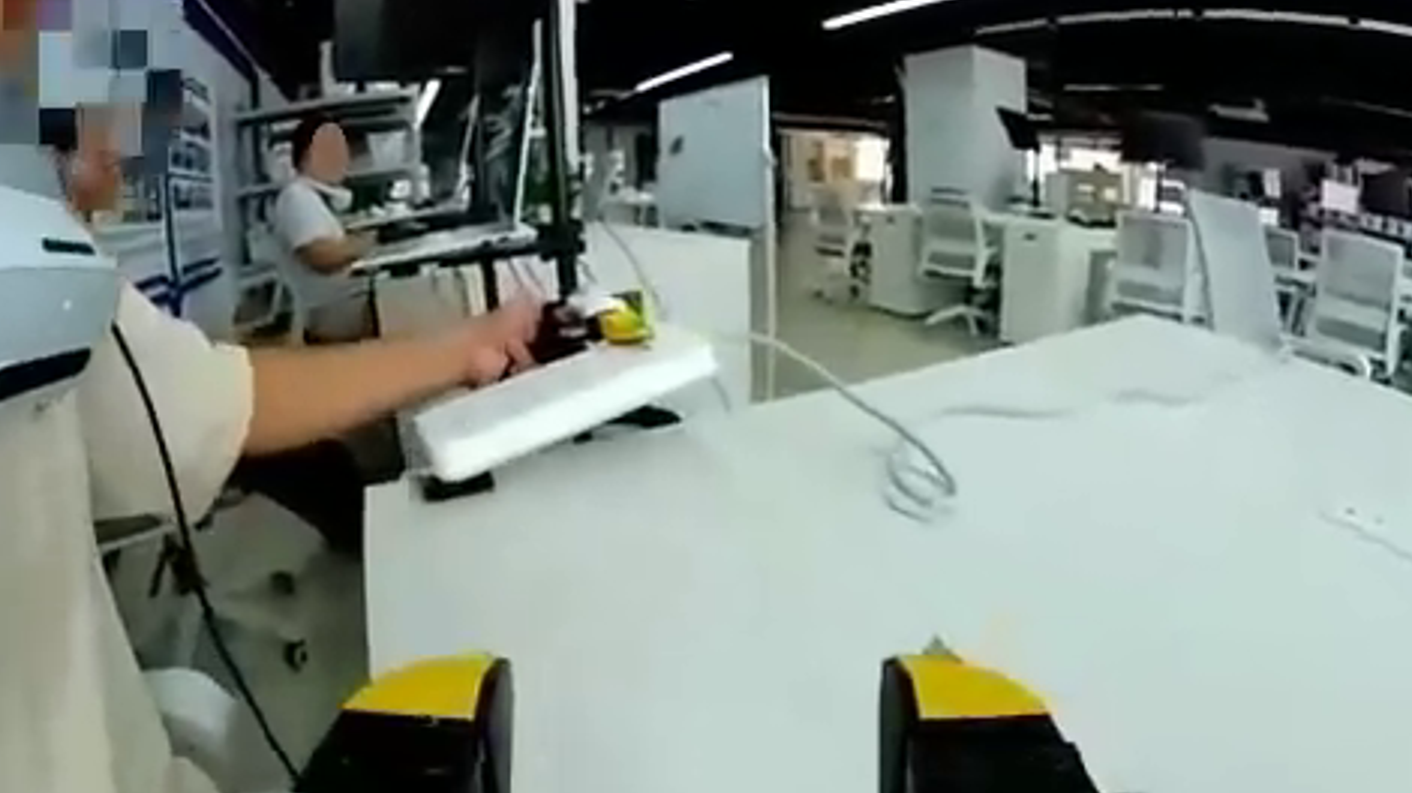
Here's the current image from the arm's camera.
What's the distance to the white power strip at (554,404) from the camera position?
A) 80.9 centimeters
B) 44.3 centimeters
B
